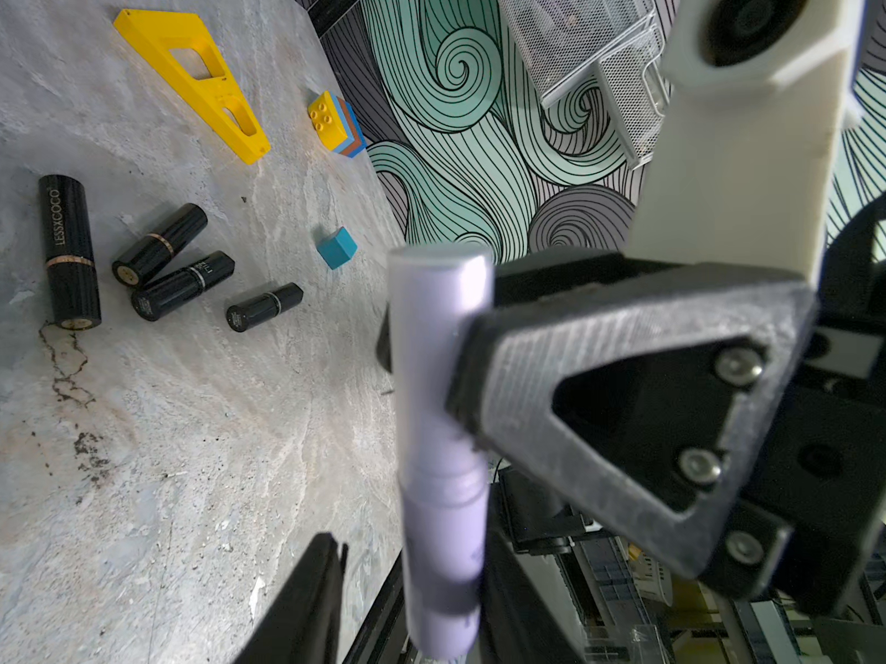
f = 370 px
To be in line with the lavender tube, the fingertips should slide eight millimetres right.
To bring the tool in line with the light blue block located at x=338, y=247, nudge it left.
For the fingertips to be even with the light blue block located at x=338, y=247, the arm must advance three hundred fifty-seven millimetres.
